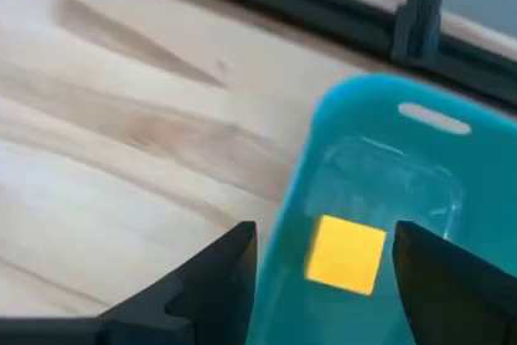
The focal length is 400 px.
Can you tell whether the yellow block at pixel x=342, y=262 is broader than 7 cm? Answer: no
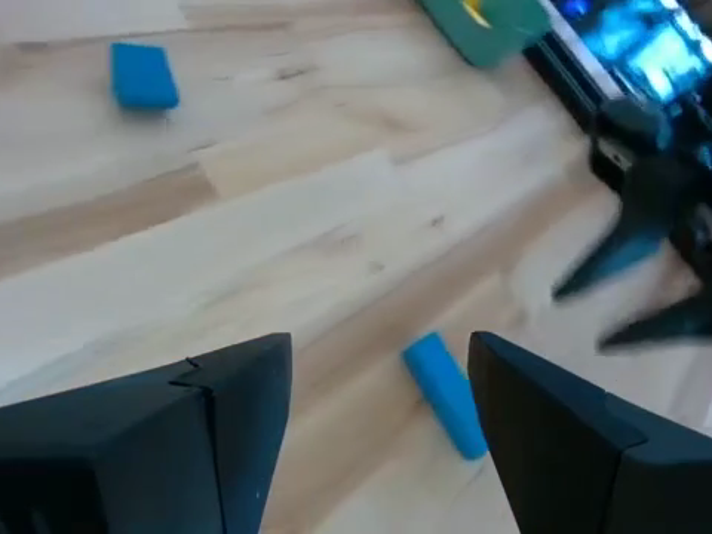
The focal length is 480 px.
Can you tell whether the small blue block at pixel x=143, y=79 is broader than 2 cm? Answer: yes
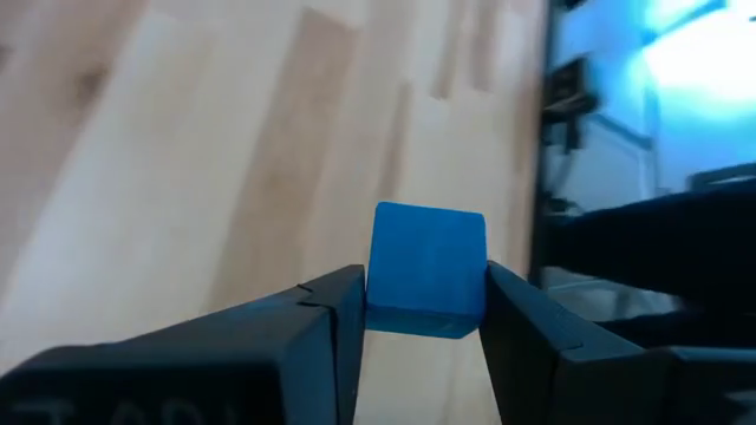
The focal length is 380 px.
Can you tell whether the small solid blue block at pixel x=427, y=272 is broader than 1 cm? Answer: yes
